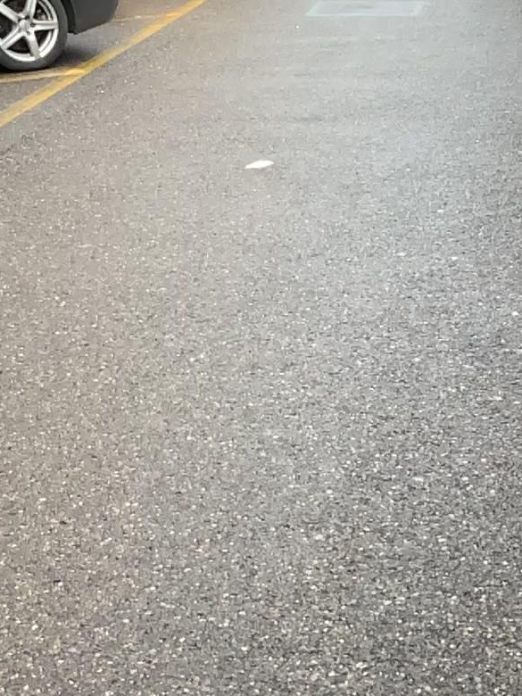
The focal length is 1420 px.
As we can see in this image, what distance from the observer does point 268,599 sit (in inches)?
120

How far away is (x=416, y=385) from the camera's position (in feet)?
13.7

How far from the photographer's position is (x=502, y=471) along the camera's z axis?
360cm

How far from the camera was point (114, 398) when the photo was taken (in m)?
4.17

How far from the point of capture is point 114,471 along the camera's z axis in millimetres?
3695

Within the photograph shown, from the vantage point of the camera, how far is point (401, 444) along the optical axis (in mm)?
3769
